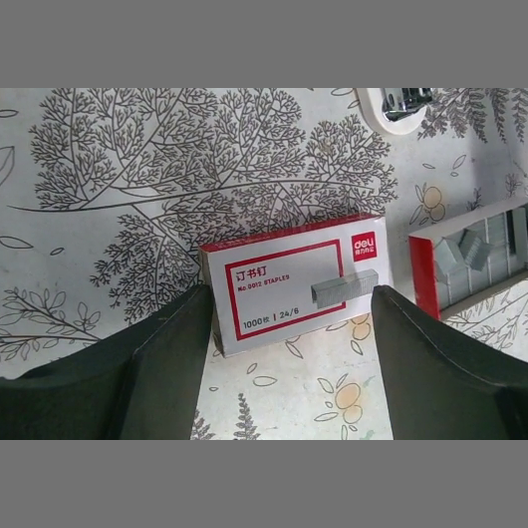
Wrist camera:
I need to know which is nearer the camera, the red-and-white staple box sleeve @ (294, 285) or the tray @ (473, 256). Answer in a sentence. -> In this photo, of the red-and-white staple box sleeve @ (294, 285) and the tray @ (473, 256), the one closer to the camera is the red-and-white staple box sleeve.
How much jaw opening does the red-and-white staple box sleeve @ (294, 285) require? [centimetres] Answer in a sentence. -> To fit around the red-and-white staple box sleeve @ (294, 285), the fingers should spread 3.8cm.
